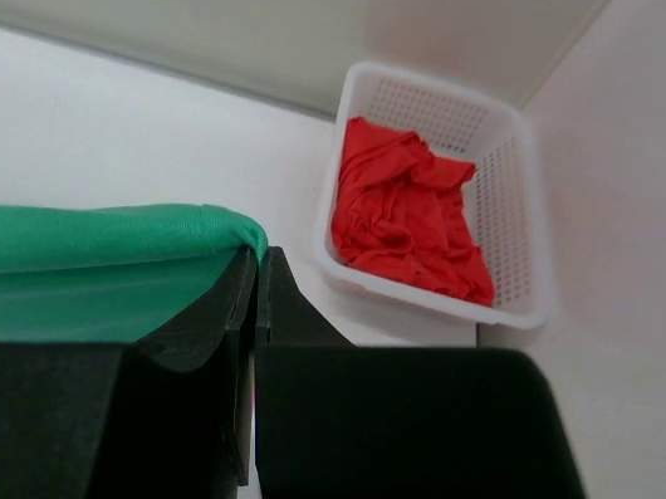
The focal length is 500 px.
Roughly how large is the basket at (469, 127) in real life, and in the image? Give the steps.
Actual span ≈ 26.8 cm
Edges: (327, 169), (544, 219)
Span in pixels = √((544 - 327)² + (219 - 169)²) = 223 px
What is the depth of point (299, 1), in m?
0.659
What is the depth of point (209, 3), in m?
0.685
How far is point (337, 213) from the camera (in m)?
0.575
